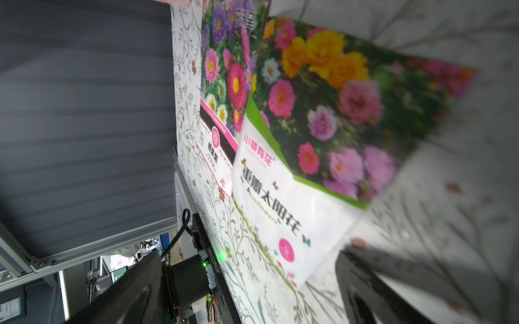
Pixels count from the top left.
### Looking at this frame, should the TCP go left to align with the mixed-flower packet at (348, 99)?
No.

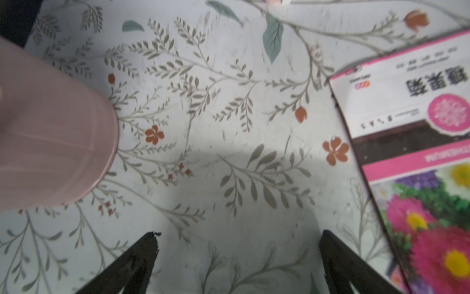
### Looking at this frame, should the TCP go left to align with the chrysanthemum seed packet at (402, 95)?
No.

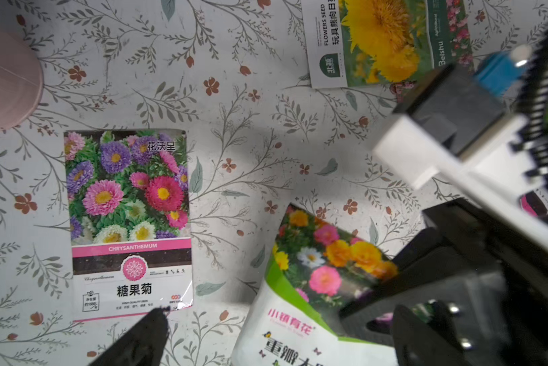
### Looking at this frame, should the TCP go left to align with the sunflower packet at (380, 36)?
No.

